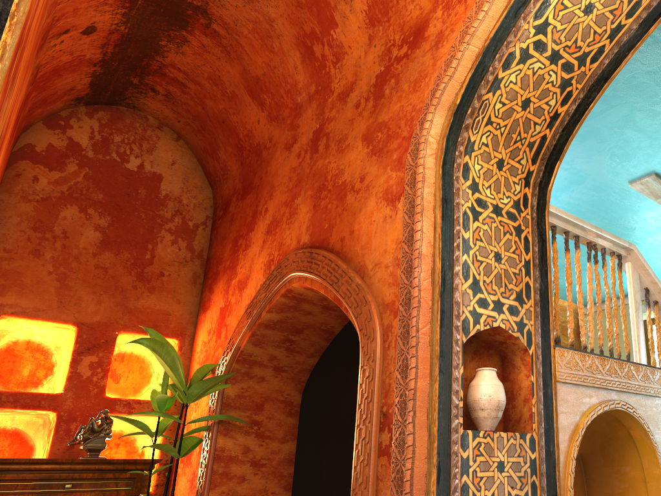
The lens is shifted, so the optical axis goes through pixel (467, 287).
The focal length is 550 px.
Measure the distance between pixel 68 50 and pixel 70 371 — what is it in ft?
10.1

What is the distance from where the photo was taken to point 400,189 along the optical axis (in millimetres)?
3722

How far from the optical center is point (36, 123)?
19.2ft

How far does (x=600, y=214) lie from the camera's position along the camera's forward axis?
7539 mm

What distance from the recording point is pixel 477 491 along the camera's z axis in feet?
10.2

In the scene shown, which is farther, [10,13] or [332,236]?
[332,236]

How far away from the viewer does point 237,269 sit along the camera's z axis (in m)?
5.83

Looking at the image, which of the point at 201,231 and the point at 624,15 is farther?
the point at 201,231

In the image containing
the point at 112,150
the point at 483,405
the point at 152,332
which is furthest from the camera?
the point at 112,150

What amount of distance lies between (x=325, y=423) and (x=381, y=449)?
7.57ft

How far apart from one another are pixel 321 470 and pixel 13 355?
370 centimetres

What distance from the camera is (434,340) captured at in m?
3.16

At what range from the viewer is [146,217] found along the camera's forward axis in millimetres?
6386

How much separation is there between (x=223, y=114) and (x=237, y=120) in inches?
9.9

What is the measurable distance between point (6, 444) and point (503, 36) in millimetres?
6304

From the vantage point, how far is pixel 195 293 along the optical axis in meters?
6.57

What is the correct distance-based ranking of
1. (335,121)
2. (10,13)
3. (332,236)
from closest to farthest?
(10,13), (332,236), (335,121)

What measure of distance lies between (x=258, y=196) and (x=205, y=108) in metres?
1.42

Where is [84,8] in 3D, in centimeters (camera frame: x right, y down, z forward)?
(-317, -231, 455)

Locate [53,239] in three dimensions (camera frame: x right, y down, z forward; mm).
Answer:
(-4270, -494, 5726)

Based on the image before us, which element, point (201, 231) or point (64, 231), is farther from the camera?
point (201, 231)

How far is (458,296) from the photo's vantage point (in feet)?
11.0

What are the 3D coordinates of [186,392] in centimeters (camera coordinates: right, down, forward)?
(-259, 99, 518)
